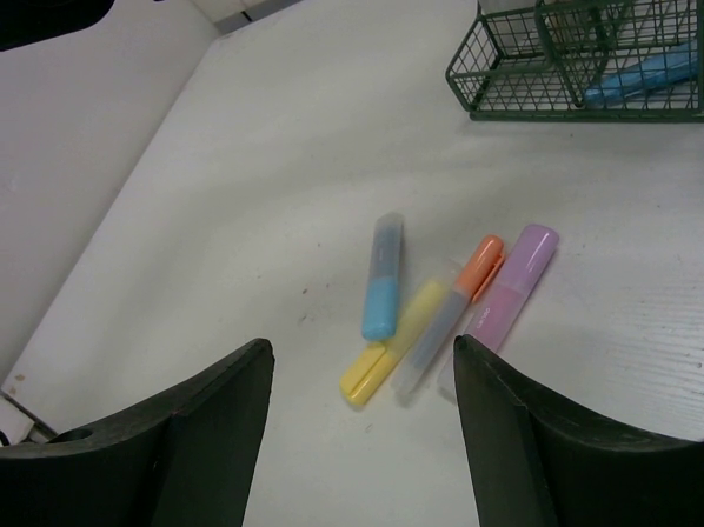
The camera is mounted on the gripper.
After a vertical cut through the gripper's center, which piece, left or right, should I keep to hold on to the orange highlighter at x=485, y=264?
Right

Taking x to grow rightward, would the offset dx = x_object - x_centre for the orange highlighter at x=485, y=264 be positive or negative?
Positive

